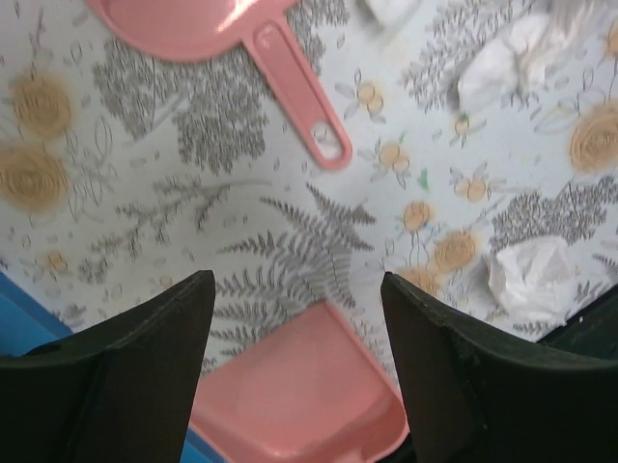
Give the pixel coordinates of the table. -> <145, 212>
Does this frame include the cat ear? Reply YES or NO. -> NO
